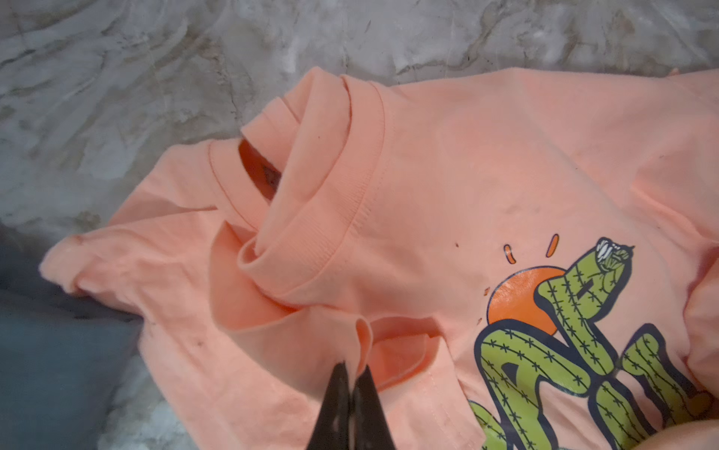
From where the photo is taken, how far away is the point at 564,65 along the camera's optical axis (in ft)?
0.57

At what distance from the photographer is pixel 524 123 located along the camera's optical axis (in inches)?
5.74

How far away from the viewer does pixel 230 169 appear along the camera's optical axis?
0.12m

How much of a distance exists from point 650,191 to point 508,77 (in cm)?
11.8

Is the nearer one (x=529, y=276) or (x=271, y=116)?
(x=271, y=116)

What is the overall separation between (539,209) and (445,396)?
0.382ft

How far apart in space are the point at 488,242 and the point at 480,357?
68 mm

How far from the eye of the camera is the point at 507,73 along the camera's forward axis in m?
0.15

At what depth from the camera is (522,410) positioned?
0.16 meters

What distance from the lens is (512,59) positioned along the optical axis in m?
0.17

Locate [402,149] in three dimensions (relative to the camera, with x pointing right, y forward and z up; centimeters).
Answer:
(2.3, 12.2, 3.9)

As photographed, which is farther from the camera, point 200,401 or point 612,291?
point 612,291

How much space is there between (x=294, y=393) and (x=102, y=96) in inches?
7.70

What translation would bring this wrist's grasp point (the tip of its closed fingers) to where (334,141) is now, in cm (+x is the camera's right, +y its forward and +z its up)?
(-0.9, 1.9, 9.0)

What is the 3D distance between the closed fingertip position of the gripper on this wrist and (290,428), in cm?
7.6

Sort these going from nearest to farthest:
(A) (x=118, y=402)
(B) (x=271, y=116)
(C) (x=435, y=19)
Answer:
(B) (x=271, y=116)
(A) (x=118, y=402)
(C) (x=435, y=19)

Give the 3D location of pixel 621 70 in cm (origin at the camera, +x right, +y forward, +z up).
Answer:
(18.5, 17.6, 10.8)

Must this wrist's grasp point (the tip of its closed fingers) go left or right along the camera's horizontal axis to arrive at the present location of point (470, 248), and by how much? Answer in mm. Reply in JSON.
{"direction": "right", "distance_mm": 66}

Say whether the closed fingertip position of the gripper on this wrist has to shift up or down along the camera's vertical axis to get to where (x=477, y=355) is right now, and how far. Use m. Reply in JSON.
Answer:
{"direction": "down", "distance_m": 0.019}

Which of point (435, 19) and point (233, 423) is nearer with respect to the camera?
point (233, 423)

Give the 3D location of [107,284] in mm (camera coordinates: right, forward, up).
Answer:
(-124, 127, -22)

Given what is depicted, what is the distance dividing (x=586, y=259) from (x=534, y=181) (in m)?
0.06

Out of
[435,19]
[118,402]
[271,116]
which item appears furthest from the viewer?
[435,19]

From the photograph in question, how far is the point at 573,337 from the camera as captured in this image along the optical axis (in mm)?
163

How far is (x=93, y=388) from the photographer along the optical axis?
12.2cm

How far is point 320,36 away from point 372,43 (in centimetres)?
3.3

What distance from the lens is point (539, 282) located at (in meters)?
0.16
